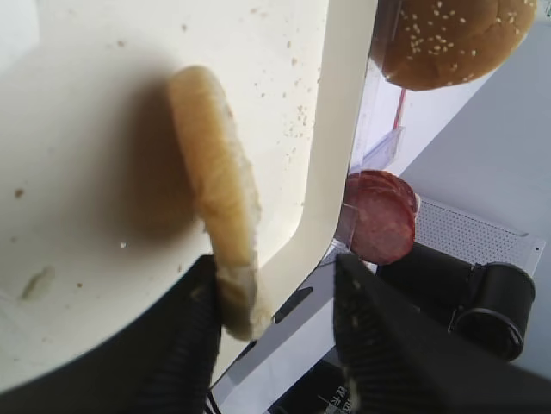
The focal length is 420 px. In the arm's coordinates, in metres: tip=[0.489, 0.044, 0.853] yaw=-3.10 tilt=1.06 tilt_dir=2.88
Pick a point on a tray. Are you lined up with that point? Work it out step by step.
Tray: at (100, 236)
Where the gripper would land if lowered straight down: (120, 213)
Error right in the image ≈ -0.009 m
Error up in the image ≈ -0.004 m
Image right, in the arm's axes = (cos(yaw), sin(yaw)) = (cos(-3.10), sin(-3.10)) = (-0.999, -0.042)
Image up, in the arm's axes = (-sin(yaw), cos(yaw)) = (0.042, -0.999)
Move = error right * image right + error up * image up = -0.009 * (-0.999, -0.042) + (-0.004) * (0.042, -0.999) = (0.009, 0.004) m
Target = tip + move = (0.489, 0.044) + (0.009, 0.004) = (0.498, 0.048) m
Length of the move = sqrt(0.009^2 + 0.004^2) = 0.010 m
Lined up (within 0.02 m)? 0.010 < 0.02, so yes
